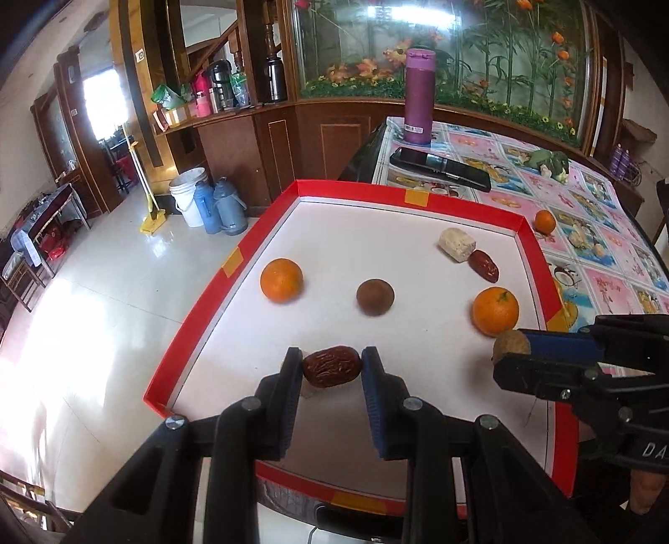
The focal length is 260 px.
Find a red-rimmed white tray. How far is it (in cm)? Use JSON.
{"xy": [347, 234], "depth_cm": 24.0}
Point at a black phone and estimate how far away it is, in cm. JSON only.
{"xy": [423, 163], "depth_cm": 36.0}
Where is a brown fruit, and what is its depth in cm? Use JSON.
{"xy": [335, 365], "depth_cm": 11.4}
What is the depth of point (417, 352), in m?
0.16
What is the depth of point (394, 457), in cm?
6.5
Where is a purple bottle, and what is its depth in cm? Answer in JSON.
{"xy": [417, 127], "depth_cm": 44.5}
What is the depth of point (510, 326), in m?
0.14
